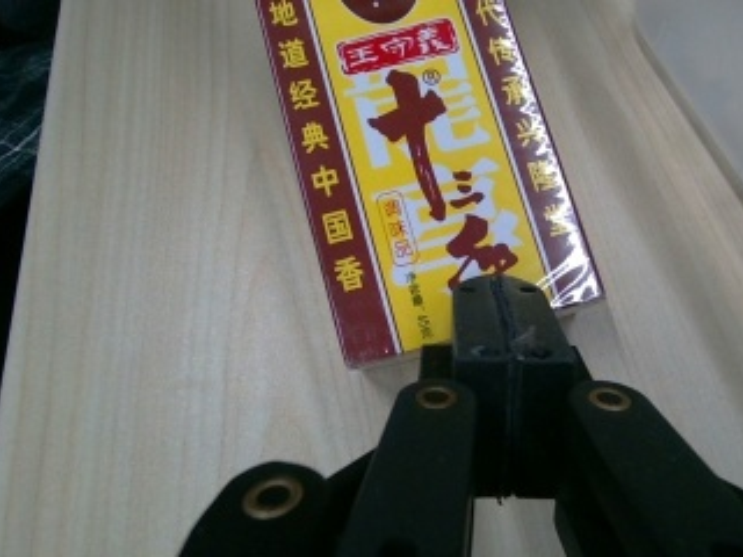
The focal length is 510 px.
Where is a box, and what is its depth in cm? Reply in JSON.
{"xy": [437, 203], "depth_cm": 10.9}
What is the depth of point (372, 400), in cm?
12.2
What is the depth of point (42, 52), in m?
0.255
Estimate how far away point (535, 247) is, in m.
0.107
